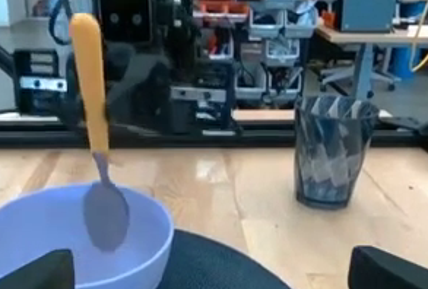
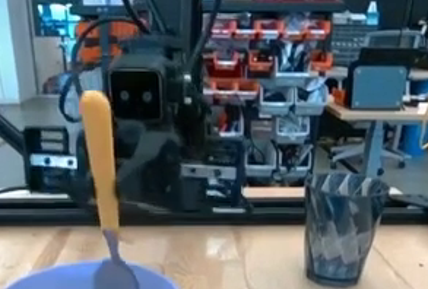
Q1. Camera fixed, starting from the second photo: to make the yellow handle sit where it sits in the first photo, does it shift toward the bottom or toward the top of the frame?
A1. Toward the top.

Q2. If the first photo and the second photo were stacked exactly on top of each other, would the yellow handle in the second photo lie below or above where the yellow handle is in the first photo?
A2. Below.

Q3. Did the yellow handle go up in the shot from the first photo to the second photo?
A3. No.

